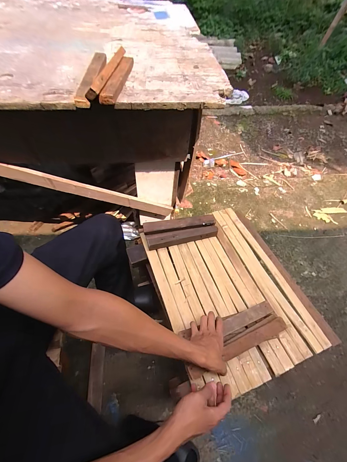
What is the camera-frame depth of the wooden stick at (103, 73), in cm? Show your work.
Edges: (122, 47), (88, 99)
Real span across the line of sight ≈ 16.2 cm
Span in the image = √((122 − 88)² + (99 − 47)²) = 62 px
Focal length ≈ 210 px
Depth = focal length × real span / span in the image = 210 × 16.2 / 62 = 54.9 cm
